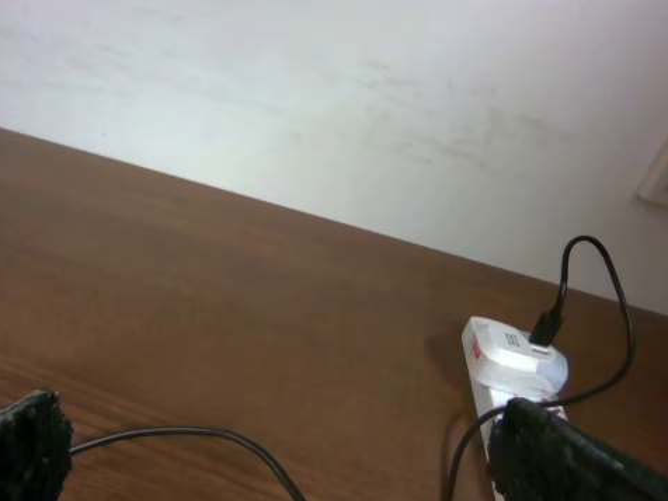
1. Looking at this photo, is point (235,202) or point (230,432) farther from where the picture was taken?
Point (235,202).
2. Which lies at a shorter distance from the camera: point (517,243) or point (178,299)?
Point (178,299).
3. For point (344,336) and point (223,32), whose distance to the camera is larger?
Point (223,32).
